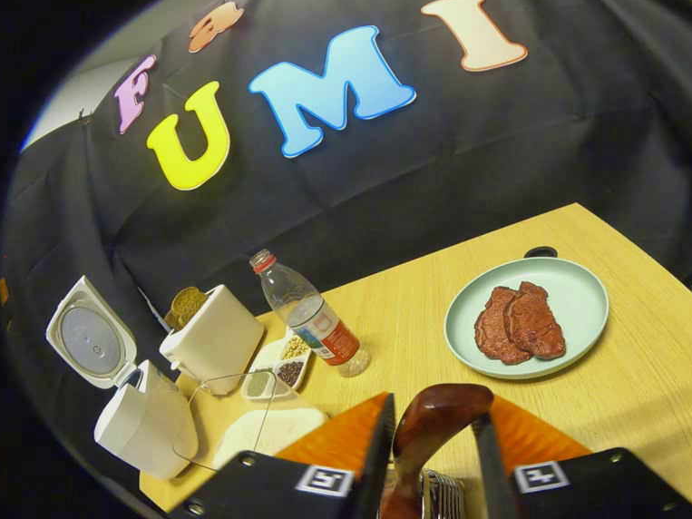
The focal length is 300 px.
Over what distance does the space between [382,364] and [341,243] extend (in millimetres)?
411

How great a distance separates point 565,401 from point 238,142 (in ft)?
2.81

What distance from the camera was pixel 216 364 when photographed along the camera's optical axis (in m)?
0.51

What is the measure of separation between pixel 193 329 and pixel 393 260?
49.4 cm

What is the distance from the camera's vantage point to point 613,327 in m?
0.20

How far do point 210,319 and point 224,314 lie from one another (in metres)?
0.04

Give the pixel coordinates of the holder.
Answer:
[428,510]

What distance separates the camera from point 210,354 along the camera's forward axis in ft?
1.67

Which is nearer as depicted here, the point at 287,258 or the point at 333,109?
the point at 333,109

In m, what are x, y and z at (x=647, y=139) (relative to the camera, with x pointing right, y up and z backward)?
(0.642, 0.340, -0.339)

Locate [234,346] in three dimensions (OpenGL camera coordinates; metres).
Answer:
(-0.248, -0.198, -0.570)

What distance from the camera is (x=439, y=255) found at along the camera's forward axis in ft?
1.85

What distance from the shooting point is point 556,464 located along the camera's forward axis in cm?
5.0

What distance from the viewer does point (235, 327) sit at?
1.952 ft

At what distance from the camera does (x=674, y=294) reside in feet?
0.54

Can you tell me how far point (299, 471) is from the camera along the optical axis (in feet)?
0.23

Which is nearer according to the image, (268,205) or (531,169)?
(531,169)

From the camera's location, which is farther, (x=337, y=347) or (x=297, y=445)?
(x=337, y=347)
